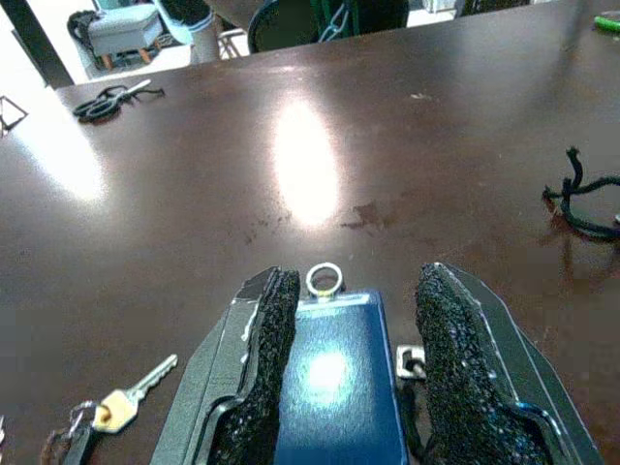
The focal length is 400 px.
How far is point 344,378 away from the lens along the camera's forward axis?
0.657 feet

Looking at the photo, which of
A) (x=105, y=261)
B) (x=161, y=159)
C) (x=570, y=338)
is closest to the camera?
(x=570, y=338)

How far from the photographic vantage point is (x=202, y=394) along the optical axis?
0.067 m

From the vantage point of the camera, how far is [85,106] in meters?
0.559

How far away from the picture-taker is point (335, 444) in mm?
178

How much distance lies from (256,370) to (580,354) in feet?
0.630

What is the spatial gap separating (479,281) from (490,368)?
0.026 m

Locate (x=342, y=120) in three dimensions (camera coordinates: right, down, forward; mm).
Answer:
(31, -119, 419)

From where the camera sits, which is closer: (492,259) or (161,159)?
(492,259)

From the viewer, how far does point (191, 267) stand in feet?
0.938

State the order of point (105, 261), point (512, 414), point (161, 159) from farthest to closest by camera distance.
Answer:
point (161, 159) > point (105, 261) > point (512, 414)

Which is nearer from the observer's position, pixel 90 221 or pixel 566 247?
pixel 566 247

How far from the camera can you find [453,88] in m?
0.434

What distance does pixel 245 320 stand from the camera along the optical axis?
0.267ft

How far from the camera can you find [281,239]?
29.4 cm

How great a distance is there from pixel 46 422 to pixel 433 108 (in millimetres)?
405

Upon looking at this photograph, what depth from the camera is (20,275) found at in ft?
1.011

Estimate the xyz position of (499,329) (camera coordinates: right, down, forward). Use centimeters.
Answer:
(3.6, 1.9, 7.5)

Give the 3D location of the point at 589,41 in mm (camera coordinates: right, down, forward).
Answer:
(329, -228, 468)

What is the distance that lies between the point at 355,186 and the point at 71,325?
23.1 cm

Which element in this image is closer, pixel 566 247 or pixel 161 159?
pixel 566 247

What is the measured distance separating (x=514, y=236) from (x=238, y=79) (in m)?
0.445

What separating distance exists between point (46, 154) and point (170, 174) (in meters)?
0.205
